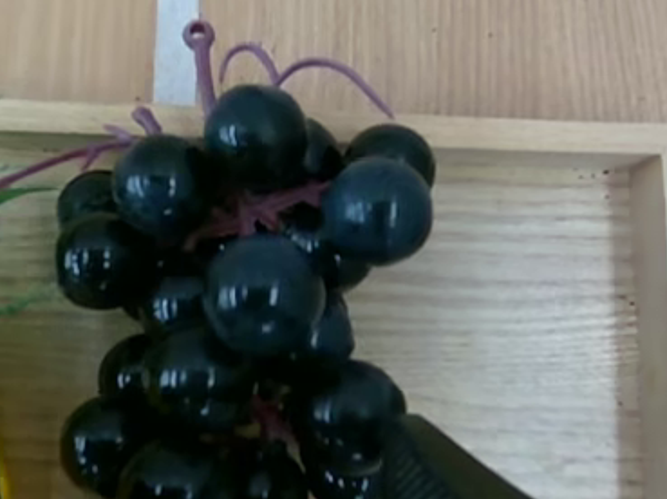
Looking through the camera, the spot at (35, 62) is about 19 centimetres away.
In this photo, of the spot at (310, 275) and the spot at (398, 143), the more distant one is the spot at (398, 143).
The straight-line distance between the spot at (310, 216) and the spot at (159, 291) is 3 centimetres.
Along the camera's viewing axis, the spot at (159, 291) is 14 centimetres out.
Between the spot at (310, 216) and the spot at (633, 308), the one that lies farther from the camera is the spot at (633, 308).
